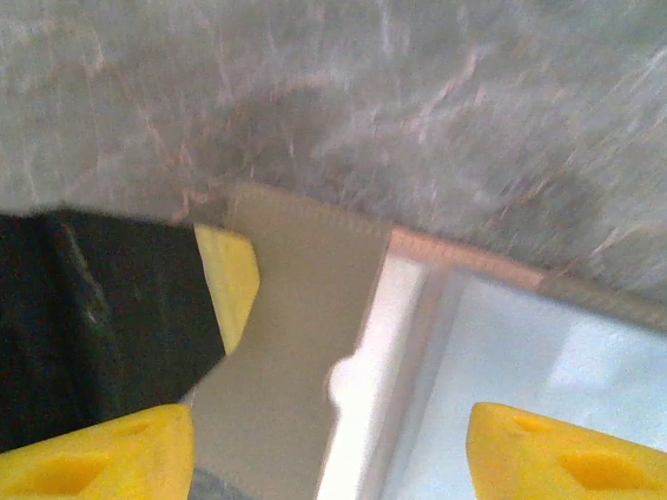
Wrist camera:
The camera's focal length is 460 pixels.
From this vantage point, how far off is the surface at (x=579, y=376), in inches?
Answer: approx. 5 in
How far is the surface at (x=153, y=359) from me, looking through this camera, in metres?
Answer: approx. 0.11 m
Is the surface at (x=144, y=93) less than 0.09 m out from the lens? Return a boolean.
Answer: false
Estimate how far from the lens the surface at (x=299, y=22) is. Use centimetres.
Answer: approx. 14 cm
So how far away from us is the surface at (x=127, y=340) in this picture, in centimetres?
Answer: approx. 10 cm
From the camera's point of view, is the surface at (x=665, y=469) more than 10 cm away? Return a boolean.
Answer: false
